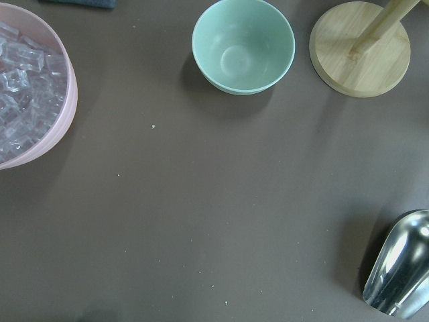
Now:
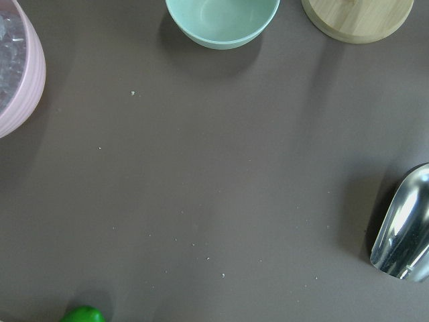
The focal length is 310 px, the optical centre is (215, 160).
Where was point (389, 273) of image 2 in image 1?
[379, 309]
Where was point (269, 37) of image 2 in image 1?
[279, 85]
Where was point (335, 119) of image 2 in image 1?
[335, 163]
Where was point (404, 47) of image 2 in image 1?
[399, 103]
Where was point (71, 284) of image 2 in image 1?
[81, 304]
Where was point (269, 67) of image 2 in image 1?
[278, 112]
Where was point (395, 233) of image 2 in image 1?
[386, 272]
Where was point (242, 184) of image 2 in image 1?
[249, 217]
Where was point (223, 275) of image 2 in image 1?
[226, 303]
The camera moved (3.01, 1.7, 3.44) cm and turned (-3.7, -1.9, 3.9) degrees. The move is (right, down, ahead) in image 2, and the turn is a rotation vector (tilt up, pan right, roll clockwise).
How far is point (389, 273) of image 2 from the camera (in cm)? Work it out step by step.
Match in image 1: (379, 309)
Lens distortion: small
Corrected for the turn = (379, 309) rotated by (3.7, 1.9, -3.9) degrees = (397, 276)
Parallax in x = 397 - 389 = 8 px, too small to triangulate
Depth by eye: about 37.2 cm
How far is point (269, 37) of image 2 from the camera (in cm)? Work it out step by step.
Match in image 1: (279, 85)
Lens distortion: small
Corrected for the turn = (279, 85) rotated by (3.7, 1.9, -3.9) degrees = (285, 58)
Parallax in y = 58 - 37 = 21 px
Pixels from centre = 58 - 160 = -102 px
Depth = (focal length * move down - pixels from centre * move ahead) / parallax = (310 * 1.7 - (-102) * 3.44) / 21 = (527 - (-350.88)) / 21 = 877.88 / 21 = 41.8 cm
